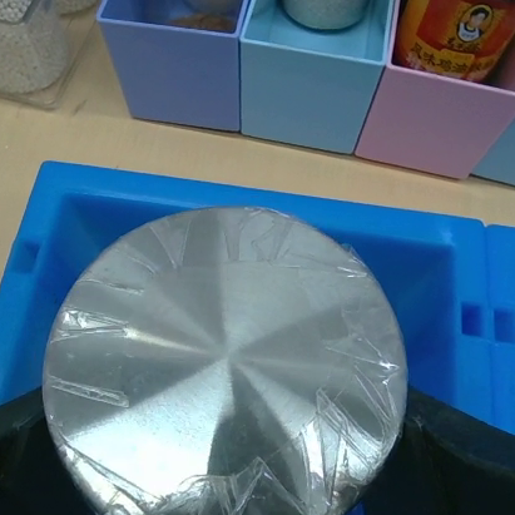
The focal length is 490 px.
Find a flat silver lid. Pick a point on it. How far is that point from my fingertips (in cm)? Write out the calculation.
Where the fingertips would meet: at (230, 361), depth: about 14.9 cm
Flat silver lid: at (228, 389), depth: about 8.6 cm
Ahead = object depth - fingertip depth = 8.6 - 14.9 = -6.3 cm
Right of the fingertips: about 0.2 cm
Down from the fingertips: about -0.2 cm
Distance = sqrt(ahead^2 + right^2 + down^2) = sqrt((-6.3)^2 + 0.2^2 + (-0.2)^2) = 6.3 cm
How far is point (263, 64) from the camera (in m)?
0.25
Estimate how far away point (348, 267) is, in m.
0.10
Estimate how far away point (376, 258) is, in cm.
16.6
